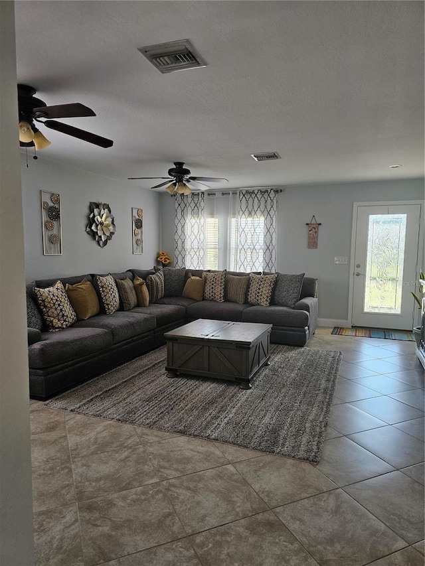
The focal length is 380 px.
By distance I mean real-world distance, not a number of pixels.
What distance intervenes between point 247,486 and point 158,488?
20.0 inches

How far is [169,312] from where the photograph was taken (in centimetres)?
537

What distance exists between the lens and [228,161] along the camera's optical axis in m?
4.75

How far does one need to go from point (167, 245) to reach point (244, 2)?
19.6 feet

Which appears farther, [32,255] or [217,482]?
[32,255]

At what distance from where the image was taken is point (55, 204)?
486cm

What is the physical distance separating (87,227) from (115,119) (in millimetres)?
2548

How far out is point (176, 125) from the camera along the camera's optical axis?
3348 mm

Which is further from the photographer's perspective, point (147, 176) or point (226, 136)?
point (147, 176)

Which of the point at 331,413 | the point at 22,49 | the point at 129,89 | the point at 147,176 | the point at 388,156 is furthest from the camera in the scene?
the point at 147,176

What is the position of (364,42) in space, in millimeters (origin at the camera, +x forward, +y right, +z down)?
(1978, 794, -1257)

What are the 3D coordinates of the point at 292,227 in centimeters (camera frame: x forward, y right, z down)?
(666, 141, -97)

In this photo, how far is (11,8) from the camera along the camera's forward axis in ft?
3.38

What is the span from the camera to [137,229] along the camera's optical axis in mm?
6746

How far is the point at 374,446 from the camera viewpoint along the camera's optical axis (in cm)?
260

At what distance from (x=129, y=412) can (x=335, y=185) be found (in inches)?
199

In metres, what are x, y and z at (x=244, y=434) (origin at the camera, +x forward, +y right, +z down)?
(2.74, 0.23, 1.10)

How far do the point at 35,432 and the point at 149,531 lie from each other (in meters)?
1.37

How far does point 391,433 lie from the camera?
2.78 metres

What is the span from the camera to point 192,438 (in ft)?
8.86

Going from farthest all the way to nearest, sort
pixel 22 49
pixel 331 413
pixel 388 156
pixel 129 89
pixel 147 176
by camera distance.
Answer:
pixel 147 176 → pixel 388 156 → pixel 331 413 → pixel 129 89 → pixel 22 49

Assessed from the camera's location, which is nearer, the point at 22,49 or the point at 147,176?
the point at 22,49

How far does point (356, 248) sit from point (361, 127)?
10.9 ft
